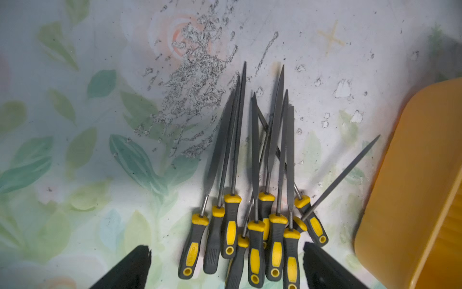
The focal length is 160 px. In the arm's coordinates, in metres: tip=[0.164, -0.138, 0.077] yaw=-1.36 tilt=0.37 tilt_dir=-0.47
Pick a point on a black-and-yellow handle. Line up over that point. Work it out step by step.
Black-and-yellow handle: at (231, 200)
Where the gripper would land: (211, 194)
Gap right in the picture ≈ 0.019 m
Gap up in the picture ≈ -0.004 m
Picture right, in the arm's axes = (cos(yaw), sin(yaw)) = (cos(-1.36), sin(-1.36)) = (0.209, -0.978)
Picture up, in the arm's axes = (-sin(yaw), cos(yaw)) = (0.978, 0.209)
Move = gap right · picture right + gap up · picture up = 0.019 · (0.209, -0.978) + (-0.004) · (0.978, 0.209) = (0.000, -0.019) m
Target = tip + move = (0.164, -0.138) + (0.000, -0.019) = (0.164, -0.157) m
Distance to move = √(0.000² + (-0.019)²) = 0.019 m
Already lined up (within 0.02 m)? 0.019 < 0.02, so yes
